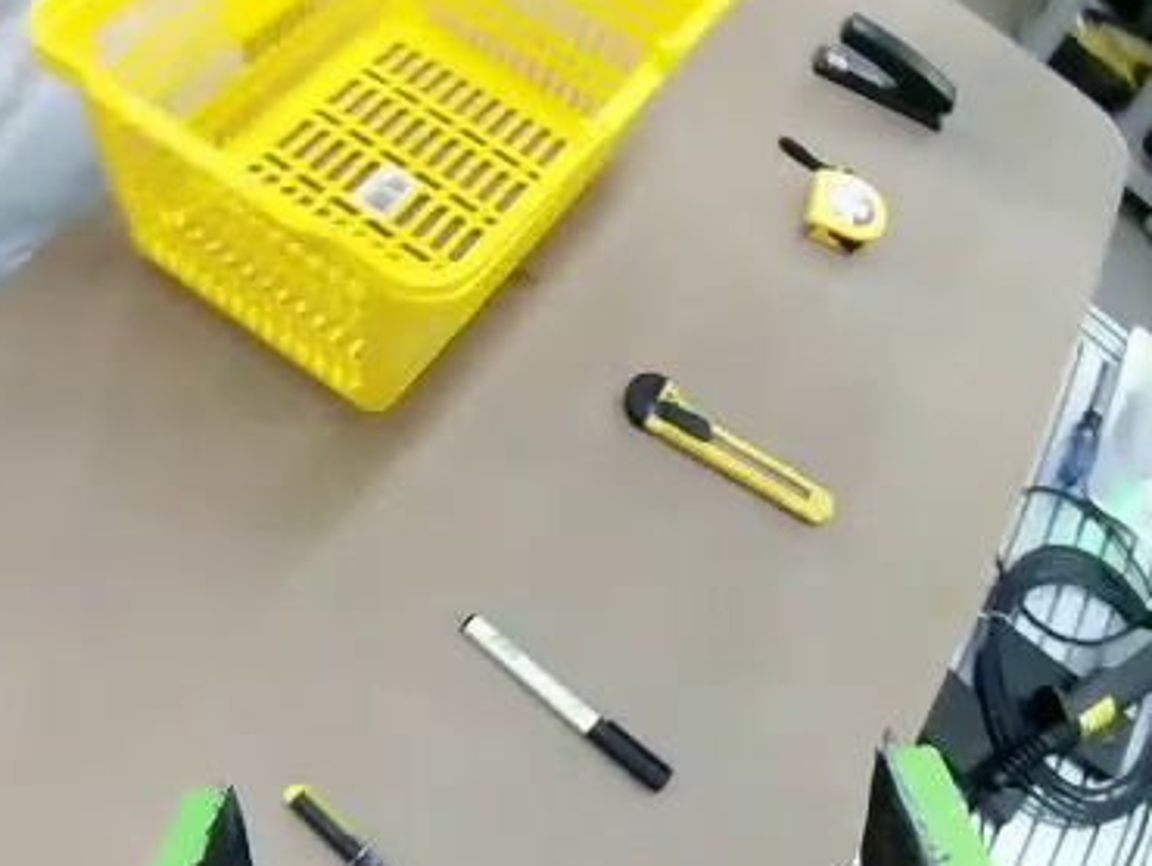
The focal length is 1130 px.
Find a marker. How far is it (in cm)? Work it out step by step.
Location: (496, 646)
Edge pixels: (465, 620), (663, 782)
Apparent size = √((663 - 465)² + (782 - 620)²) = 256 px
Actual size ≈ 13.6 cm
Distance from the camera = focal length × actual size / apparent size = 1130 × 13.6 / 256 = 60.0 cm
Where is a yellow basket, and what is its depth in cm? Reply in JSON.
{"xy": [365, 60], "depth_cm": 75.6}
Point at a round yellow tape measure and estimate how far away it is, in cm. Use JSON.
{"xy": [842, 204], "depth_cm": 76.1}
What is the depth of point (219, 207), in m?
0.520
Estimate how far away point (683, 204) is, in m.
0.761
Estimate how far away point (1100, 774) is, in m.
0.779
